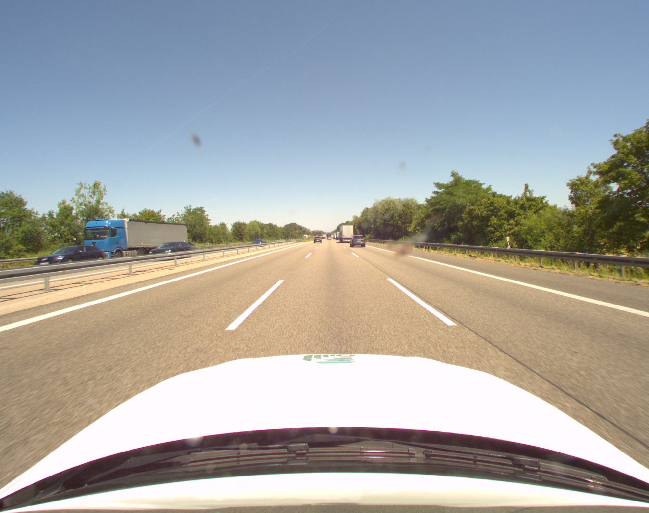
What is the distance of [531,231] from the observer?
67.7ft

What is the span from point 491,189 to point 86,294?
35145 mm

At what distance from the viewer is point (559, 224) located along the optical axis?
64.3 ft

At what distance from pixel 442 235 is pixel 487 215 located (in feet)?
35.4

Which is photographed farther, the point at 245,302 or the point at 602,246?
the point at 602,246

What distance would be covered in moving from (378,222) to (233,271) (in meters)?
65.8

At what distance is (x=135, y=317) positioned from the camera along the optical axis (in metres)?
6.33

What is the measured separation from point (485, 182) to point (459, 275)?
2747cm

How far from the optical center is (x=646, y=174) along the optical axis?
1373 centimetres

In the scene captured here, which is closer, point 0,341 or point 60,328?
point 0,341

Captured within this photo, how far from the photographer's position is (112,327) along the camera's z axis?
5575 millimetres

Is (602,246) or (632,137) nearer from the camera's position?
(632,137)

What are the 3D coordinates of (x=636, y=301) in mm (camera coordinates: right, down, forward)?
(6903, 971, 7145)

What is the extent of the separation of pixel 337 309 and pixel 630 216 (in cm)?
1584

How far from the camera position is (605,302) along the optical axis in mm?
7017

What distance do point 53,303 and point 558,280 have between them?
46.4ft

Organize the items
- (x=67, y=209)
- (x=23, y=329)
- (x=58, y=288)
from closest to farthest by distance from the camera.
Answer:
1. (x=23, y=329)
2. (x=58, y=288)
3. (x=67, y=209)

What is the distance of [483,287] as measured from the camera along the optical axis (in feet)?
29.9

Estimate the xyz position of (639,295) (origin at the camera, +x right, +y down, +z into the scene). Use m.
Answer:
(7.62, 0.91, 7.79)

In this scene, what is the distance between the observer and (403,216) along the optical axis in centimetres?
5640

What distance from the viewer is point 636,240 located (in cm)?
1394

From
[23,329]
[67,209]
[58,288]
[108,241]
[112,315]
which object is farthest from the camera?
[67,209]

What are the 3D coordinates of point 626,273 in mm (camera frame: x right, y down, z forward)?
(11565, 623, 12284)
